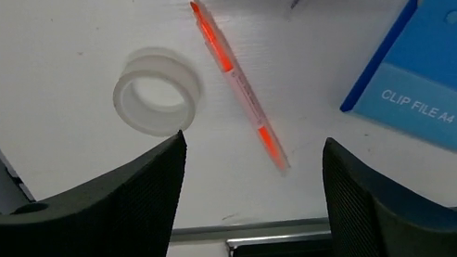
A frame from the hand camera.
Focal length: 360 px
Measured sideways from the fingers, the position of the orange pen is 1.5 centimeters to the left.
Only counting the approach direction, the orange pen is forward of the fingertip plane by 7.5 centimeters.
